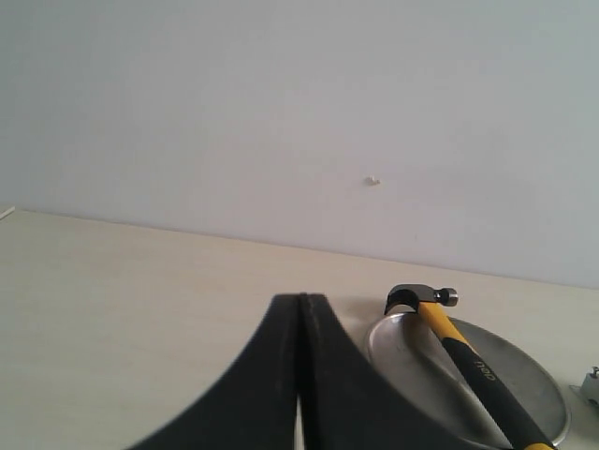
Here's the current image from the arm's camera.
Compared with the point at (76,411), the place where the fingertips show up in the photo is higher.
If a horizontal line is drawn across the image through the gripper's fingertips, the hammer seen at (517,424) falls below it.
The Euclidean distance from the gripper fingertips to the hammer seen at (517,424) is 34.6 cm.
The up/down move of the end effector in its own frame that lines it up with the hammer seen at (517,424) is 22.8 cm down.
